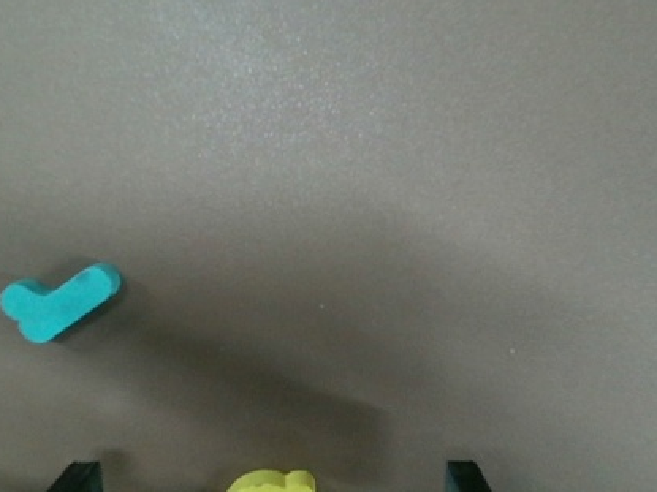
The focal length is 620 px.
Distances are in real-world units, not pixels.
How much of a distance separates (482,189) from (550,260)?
2.7cm

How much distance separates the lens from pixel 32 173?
0.493 ft

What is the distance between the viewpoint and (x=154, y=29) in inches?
5.88

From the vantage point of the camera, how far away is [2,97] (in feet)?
0.485

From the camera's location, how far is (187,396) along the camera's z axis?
0.160m

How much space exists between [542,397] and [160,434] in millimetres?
103

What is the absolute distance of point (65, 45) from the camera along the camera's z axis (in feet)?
0.485

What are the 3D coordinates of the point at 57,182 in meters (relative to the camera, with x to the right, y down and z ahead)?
(-0.068, -0.016, 0.151)

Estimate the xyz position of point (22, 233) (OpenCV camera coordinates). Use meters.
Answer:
(-0.077, -0.003, 0.152)

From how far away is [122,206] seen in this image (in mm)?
153

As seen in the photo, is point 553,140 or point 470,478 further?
point 553,140

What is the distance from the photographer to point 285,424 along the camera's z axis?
0.163 metres

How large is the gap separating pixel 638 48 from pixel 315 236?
97mm

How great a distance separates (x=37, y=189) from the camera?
5.94 inches

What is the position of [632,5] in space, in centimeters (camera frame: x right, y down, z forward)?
(7.8, -6.2, 15.9)

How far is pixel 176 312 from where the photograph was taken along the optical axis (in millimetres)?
157

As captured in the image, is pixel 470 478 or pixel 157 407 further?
pixel 157 407

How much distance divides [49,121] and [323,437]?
108 mm

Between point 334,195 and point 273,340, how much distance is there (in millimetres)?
41

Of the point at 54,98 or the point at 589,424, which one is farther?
the point at 589,424
